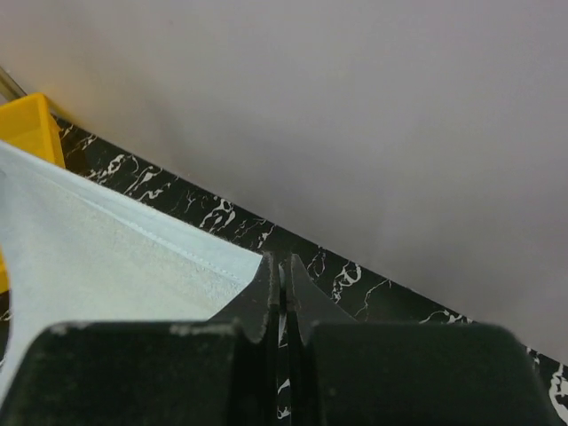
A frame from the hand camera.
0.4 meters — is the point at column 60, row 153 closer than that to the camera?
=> no
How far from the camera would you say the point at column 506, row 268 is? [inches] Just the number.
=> 12.3
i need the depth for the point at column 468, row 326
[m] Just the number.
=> 0.034
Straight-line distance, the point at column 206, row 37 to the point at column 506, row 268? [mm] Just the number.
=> 331
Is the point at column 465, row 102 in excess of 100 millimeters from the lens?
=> yes
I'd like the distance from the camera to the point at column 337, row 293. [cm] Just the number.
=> 45.1
